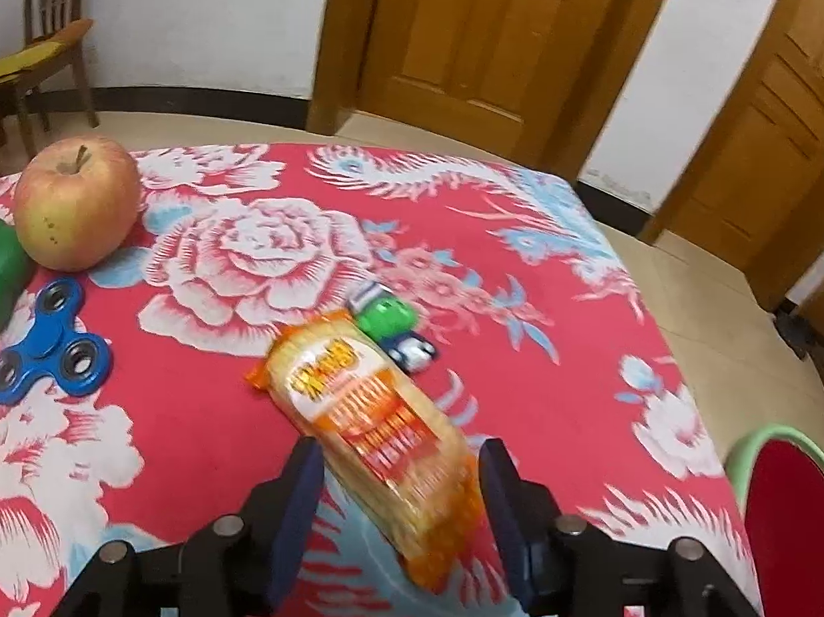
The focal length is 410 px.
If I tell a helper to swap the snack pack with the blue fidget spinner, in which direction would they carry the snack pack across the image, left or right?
left
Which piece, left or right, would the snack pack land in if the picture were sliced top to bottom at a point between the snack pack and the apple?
right
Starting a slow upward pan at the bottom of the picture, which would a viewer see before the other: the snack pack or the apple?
the snack pack
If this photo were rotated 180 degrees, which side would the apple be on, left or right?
right
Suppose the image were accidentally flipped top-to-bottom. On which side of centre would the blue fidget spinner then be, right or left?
left
